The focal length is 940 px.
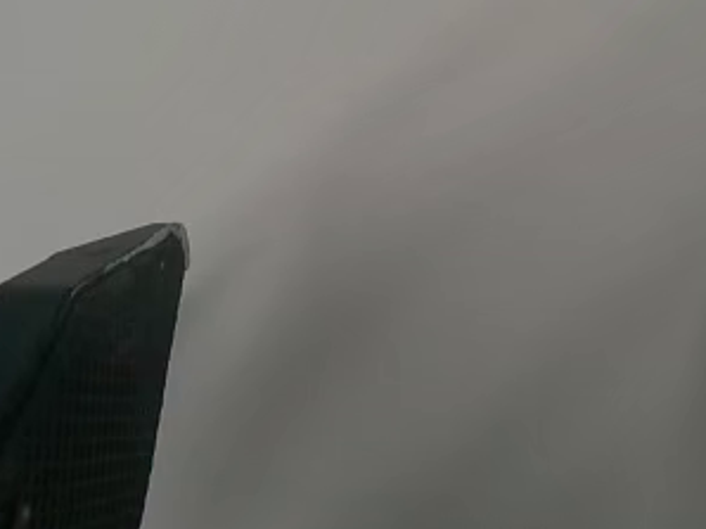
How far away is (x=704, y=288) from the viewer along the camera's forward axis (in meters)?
0.115

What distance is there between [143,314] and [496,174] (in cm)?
5.5

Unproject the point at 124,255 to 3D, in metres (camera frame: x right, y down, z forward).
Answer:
(-0.021, -0.001, 0.088)

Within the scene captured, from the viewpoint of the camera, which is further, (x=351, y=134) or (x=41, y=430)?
(x=351, y=134)

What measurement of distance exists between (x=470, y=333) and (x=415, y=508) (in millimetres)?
23

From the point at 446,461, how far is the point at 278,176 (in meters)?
0.045

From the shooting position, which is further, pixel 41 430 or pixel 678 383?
pixel 678 383

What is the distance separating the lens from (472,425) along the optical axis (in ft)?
0.377

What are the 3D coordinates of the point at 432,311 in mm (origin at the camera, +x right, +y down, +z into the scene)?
(10, 6, 121)

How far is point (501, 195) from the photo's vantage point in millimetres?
126

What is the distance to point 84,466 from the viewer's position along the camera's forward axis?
7.6 cm

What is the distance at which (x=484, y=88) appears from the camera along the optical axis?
5.17 inches

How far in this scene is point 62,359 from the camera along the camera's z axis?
7.3 cm

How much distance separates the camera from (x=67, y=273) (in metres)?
0.081

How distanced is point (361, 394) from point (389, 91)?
0.145 feet

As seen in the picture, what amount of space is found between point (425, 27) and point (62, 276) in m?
0.074

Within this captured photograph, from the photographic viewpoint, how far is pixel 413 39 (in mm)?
136

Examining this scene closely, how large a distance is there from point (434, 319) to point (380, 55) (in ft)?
0.134

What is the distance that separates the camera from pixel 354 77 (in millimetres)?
135

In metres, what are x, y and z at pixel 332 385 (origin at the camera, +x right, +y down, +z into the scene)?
(-0.002, 0.015, 0.118)
